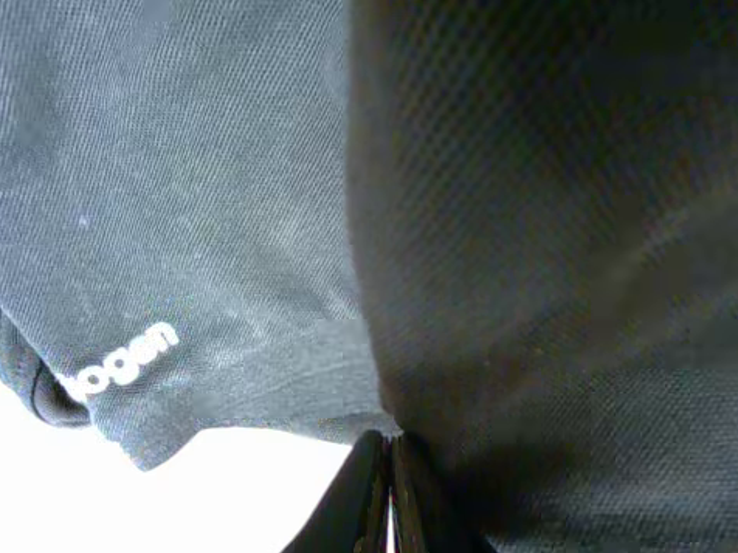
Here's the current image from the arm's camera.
How far is the spot at pixel (135, 116) located from the shirt near (206, 182)? Give it in m.
~0.021 metres

Give me the range from the camera to the spot at pixel (596, 321). Give it in m.
~0.083 metres

Camera distance of the shirt near (206, 182)? Give it in m.
~0.120 metres

what is the distance from camera to the spot at pixel (191, 426) minus the distance to the spot at pixel (120, 262)
Give it in m.
~0.024 metres

Find the distance between the spot at pixel (160, 192) and the camera. Give it in m.
~0.123 metres

